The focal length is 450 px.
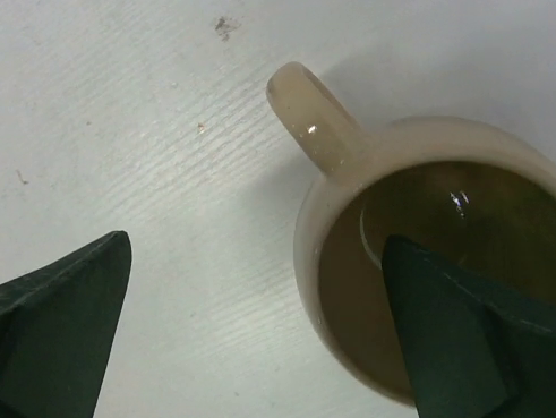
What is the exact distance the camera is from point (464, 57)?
203 millimetres

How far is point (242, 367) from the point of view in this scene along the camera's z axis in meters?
0.251

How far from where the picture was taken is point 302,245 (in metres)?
0.150

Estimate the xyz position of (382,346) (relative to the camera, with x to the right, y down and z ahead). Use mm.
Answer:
(37, 48, 161)

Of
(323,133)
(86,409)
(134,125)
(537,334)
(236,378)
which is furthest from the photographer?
(236,378)

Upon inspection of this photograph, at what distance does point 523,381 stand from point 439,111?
0.159 m

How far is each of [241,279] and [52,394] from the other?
0.149m

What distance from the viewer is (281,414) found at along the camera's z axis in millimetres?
253

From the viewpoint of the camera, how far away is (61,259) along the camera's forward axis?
0.110 meters

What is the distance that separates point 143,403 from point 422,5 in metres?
0.263

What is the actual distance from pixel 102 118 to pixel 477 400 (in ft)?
0.707

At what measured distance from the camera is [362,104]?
21.3 centimetres

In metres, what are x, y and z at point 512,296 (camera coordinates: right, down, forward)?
(0.048, 0.018, 0.093)

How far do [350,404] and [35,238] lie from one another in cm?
20.1

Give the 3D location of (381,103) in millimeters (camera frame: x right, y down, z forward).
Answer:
(49, -50, 212)

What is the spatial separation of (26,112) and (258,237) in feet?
0.483

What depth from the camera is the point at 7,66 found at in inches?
9.34

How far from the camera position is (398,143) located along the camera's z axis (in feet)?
0.445

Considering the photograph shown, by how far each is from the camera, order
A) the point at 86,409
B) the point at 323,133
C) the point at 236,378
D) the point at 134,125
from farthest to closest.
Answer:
the point at 236,378
the point at 134,125
the point at 323,133
the point at 86,409

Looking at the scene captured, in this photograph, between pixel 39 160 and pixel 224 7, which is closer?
pixel 224 7

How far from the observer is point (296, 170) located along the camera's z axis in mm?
224

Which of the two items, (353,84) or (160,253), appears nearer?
(353,84)

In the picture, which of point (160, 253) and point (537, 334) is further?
point (160, 253)
